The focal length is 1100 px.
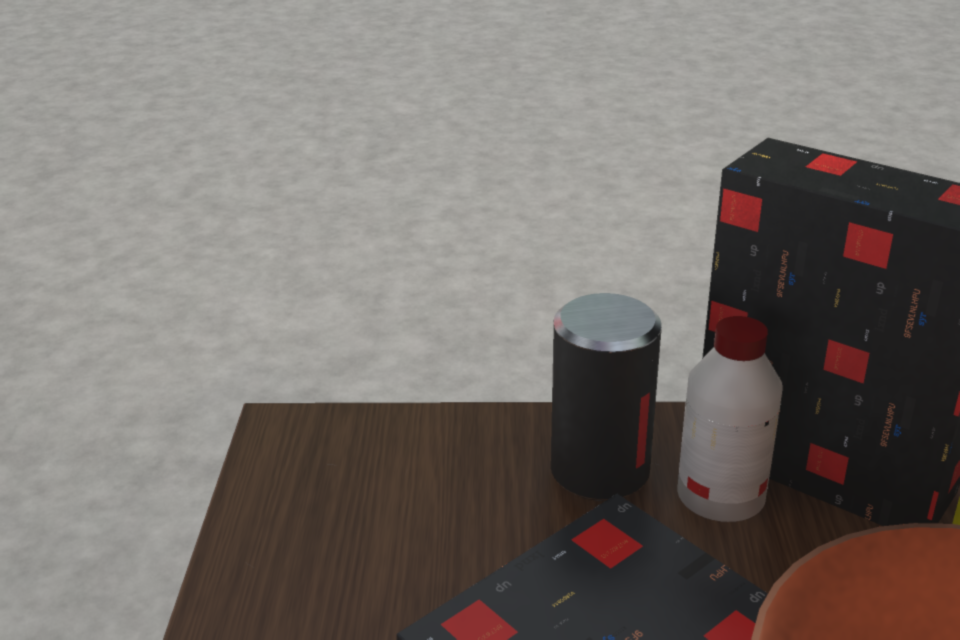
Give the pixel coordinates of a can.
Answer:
(604,394)

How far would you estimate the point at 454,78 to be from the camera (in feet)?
13.02

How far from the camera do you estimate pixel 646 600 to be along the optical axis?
0.61 meters

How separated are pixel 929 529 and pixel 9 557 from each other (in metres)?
1.73

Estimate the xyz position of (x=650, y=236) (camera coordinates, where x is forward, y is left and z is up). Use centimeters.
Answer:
(287.1, -44.6, 21.8)

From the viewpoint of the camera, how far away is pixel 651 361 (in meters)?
0.66

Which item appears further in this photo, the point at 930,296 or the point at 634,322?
the point at 634,322

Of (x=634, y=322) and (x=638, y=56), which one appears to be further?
(x=638, y=56)

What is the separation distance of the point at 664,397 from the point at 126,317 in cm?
125.5

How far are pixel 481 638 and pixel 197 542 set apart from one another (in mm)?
206

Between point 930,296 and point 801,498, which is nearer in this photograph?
point 930,296

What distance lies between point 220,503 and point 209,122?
122.24 inches

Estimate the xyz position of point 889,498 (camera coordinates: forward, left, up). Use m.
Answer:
(0.673, -0.251, -0.110)

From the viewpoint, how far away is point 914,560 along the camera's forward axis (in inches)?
20.74

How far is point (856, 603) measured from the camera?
1.757 ft

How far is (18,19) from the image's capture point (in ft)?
15.49

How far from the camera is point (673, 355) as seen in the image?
7.824ft

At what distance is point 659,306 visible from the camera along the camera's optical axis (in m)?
2.56
